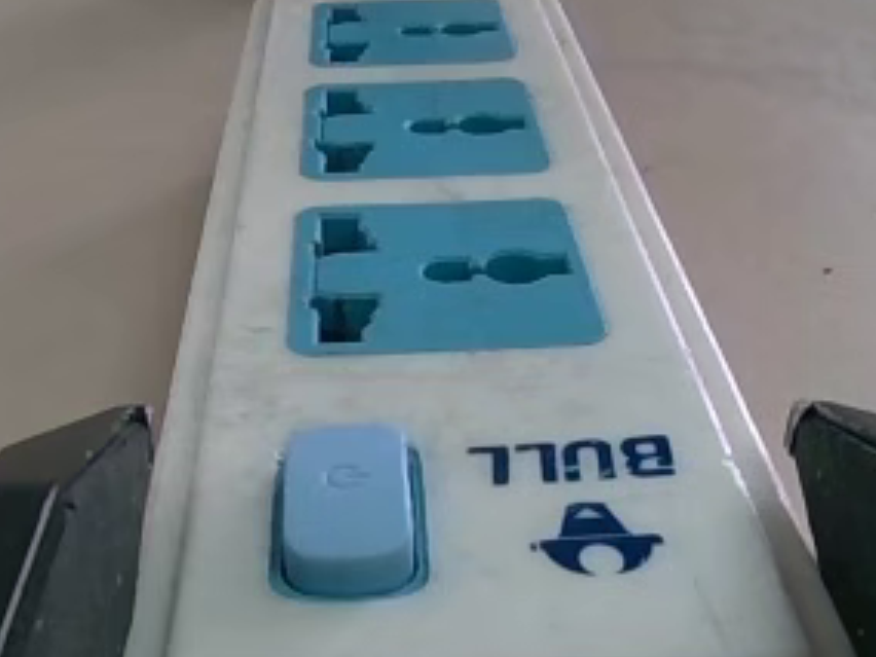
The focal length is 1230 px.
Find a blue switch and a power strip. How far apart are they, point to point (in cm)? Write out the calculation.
Blue switch: pixel (353, 513), depth ≈ 9.8 cm
Power strip: pixel (461, 532), depth ≈ 10.1 cm
Difference across the image ≈ 0.9 cm
Depth difference = 10.1 - 9.8 = 0.3 cm
Straight-line distance = √(difference across the image² + depth difference²) = √(0.9² + 0.3²) = 0.9 cm
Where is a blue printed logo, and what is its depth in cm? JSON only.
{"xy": [599, 519], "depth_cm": 10.2}
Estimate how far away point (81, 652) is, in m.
0.079
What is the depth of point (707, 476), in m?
0.107
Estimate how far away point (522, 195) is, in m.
0.159
